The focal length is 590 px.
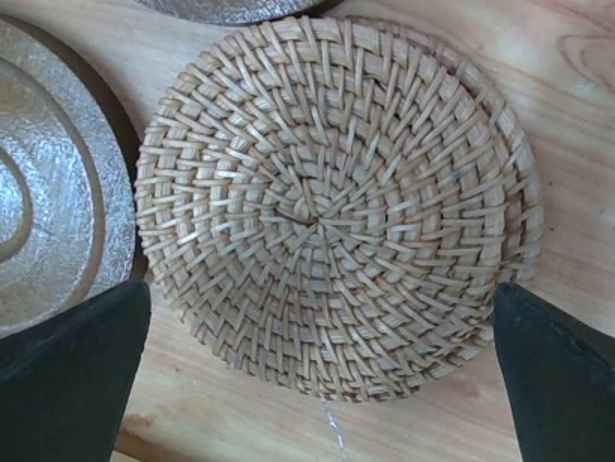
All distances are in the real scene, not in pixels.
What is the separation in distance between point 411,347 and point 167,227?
0.074 meters

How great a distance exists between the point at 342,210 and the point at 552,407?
0.228 ft

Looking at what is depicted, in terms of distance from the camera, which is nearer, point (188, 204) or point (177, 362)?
point (188, 204)

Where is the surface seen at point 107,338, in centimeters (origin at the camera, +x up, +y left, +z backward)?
(-2.3, 4.3, -12.9)

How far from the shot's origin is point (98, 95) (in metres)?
0.162

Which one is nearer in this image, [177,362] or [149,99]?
[149,99]

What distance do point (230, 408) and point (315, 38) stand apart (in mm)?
117

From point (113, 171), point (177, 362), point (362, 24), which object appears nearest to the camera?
point (362, 24)

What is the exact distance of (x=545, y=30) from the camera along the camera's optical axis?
139mm

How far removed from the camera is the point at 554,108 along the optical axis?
143mm

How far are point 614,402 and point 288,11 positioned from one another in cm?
11.1

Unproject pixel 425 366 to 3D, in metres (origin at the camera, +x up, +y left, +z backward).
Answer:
(-0.037, -0.032, -0.159)

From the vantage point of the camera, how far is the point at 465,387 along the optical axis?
16.9 centimetres

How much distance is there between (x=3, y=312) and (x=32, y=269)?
20 millimetres

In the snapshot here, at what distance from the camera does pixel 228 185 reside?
15.7 cm

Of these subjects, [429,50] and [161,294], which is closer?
[429,50]

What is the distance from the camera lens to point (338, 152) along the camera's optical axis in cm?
14.9

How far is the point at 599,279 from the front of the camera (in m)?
0.152

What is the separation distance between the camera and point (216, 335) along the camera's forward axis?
0.546 ft

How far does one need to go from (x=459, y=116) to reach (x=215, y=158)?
0.064m

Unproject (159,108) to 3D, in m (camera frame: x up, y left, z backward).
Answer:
(0.032, 0.039, -0.155)

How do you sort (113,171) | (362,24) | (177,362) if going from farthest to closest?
1. (177,362)
2. (113,171)
3. (362,24)

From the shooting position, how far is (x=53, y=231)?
0.177 m
